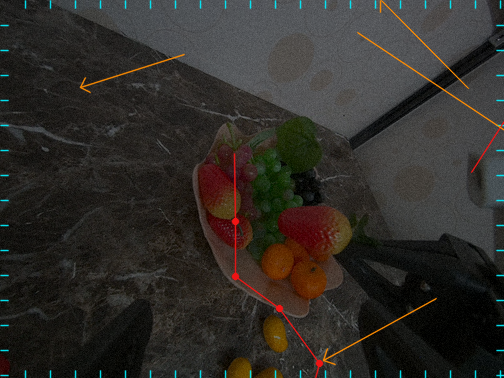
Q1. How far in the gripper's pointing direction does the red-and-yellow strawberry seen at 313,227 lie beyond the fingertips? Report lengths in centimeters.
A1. 7.8 cm.

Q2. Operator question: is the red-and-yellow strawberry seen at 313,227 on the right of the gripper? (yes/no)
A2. Yes.

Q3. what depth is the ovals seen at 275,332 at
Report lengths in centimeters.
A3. 25.7 cm.

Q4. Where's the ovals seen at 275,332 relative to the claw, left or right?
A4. Right.

